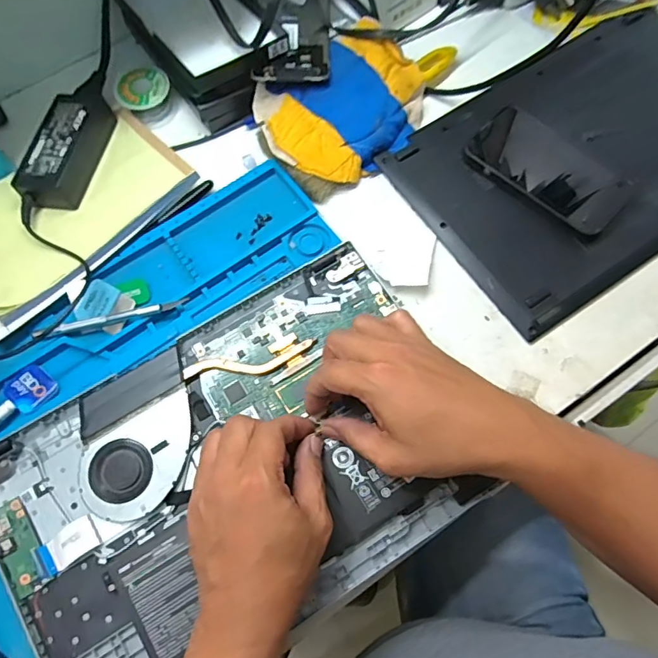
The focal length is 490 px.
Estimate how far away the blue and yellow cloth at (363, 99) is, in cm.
48.5
